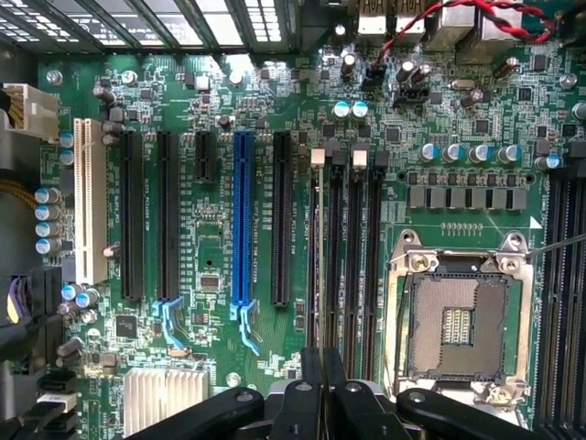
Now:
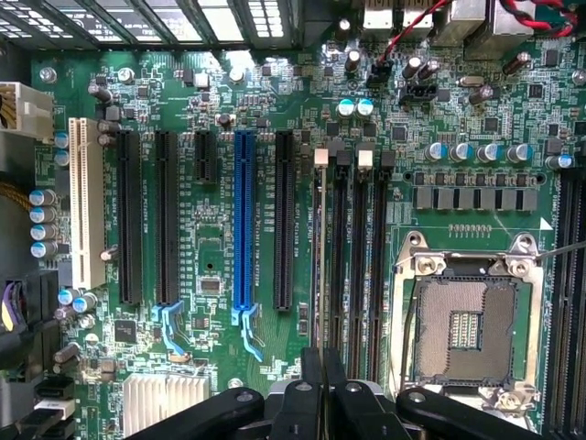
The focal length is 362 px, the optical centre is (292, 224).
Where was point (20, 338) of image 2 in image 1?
[26, 330]
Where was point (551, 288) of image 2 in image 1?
[541, 285]
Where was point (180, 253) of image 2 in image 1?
[181, 250]
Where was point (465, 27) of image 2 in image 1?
[455, 32]
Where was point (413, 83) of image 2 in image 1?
[406, 87]
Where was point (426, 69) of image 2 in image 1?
[418, 72]
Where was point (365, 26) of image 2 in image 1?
[360, 31]
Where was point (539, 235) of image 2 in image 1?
[529, 233]
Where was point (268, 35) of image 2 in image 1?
[267, 39]
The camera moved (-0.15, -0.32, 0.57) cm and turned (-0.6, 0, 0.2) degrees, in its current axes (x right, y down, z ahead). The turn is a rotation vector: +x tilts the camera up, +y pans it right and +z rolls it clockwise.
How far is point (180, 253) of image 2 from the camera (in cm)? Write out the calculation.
Same point in image 1: (181, 250)
Lens distortion: small
Corrected for the turn = (181, 250) rotated by (0.6, 0, -0.2) degrees = (181, 247)
Disparity in y = 247 - 253 = -6 px, too small to triangulate
Depth by eye ≈ 19.3 cm
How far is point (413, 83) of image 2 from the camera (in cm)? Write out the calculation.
Same point in image 1: (406, 87)
Lens distortion: small
Corrected for the turn = (406, 87) rotated by (0.6, 0, -0.2) degrees = (406, 82)
Disparity in x = 406 - 413 = -7 px, too small to triangulate
Depth by eye ≈ 18.0 cm
